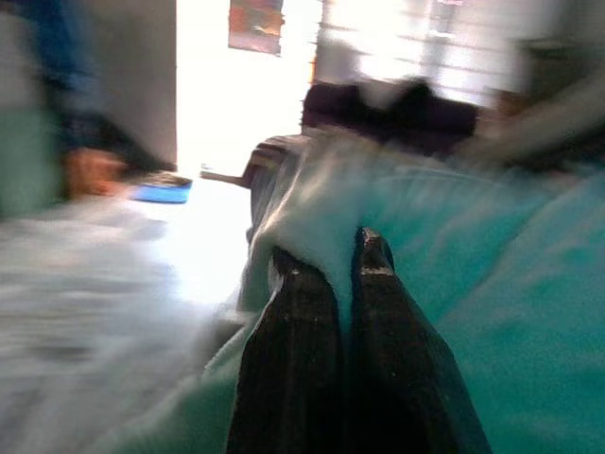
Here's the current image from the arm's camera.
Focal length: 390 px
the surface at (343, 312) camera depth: 72 mm
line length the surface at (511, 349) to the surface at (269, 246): 61 mm
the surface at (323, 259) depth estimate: 80 mm
